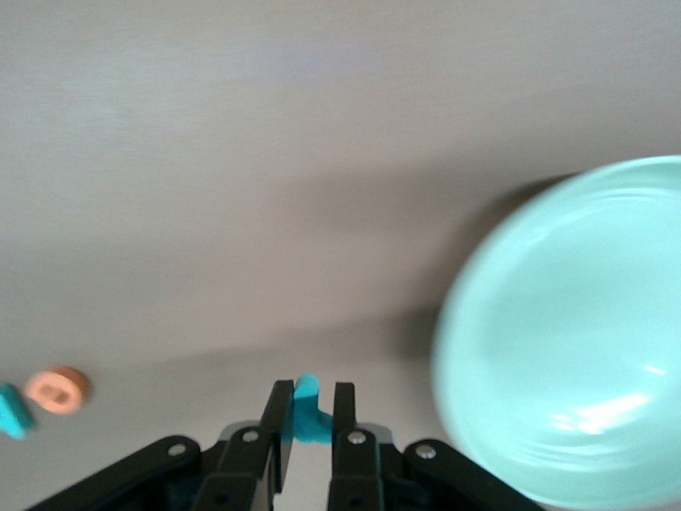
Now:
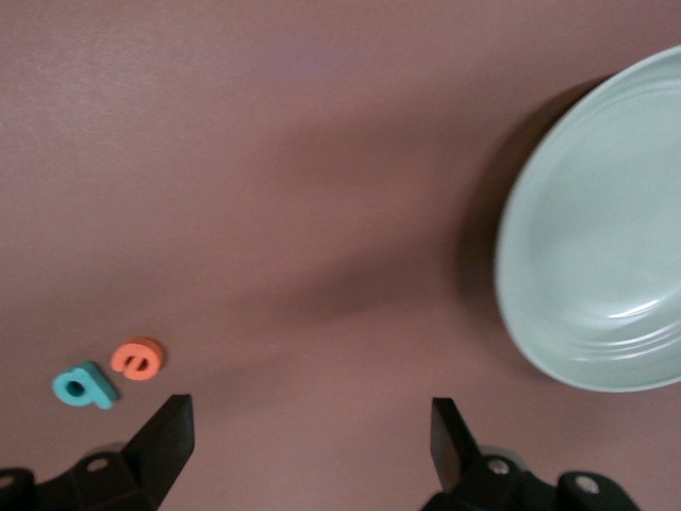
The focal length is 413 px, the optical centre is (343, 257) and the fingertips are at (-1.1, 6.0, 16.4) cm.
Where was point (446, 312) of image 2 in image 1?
[391, 392]
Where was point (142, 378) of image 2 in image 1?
[59, 411]
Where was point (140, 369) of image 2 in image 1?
[59, 402]
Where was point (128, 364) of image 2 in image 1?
[47, 394]
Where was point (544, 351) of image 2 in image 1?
[485, 446]
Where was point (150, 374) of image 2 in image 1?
[68, 409]
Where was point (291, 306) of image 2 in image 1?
[239, 366]
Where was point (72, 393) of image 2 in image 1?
out of view
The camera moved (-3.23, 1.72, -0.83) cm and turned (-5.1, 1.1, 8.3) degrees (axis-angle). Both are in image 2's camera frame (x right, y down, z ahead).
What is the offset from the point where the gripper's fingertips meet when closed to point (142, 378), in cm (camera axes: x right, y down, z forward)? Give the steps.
Same point in image 1: (59, 411)
Lens distortion: small
With the camera's turn undone = (59, 411) rotated by (5.1, -1.1, -8.3) degrees = (79, 411)
Parallax in x = 79 - 142 = -63 px
Pixels from centre = 79 - 343 = -264 px
Depth = (focal length * move right - pixels from centre * move ahead) / parallax = (413 * (-3.23) - (-264) * (-0.83)) / (-63) = (-1333.99 - 219.12) / (-63) = -1553.11 / (-63) = 24.7 cm
Right of the camera: about -12.1 cm
Down from the camera: about 7.3 cm
From the fingertips = (right, down, depth) - fingertips = (-12.1, 7.3, 24.7) - (-1.1, 6.0, 16.4) = (-11.0, 1.3, 8.3) cm
Between the fingers? no
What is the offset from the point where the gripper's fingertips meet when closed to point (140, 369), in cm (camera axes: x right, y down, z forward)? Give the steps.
Same point in image 1: (59, 402)
Lens distortion: small
With the camera's turn undone = (59, 402) rotated by (5.1, -1.1, -8.3) degrees = (77, 402)
Parallax in x = 77 - 140 = -63 px
Pixels from centre = 77 - 343 = -266 px
Depth = (focal length * move right - pixels from centre * move ahead) / parallax = (413 * (-3.23) - (-266) * (-0.83)) / (-63) = (-1333.99 - 220.78) / (-63) = -1554.77 / (-63) = 24.7 cm
Right of the camera: about -12.2 cm
Down from the camera: about 6.8 cm
From the fingertips = (right, down, depth) - fingertips = (-12.2, 6.8, 24.7) - (-1.1, 6.0, 16.4) = (-11.1, 0.8, 8.3) cm
Between the fingers? no
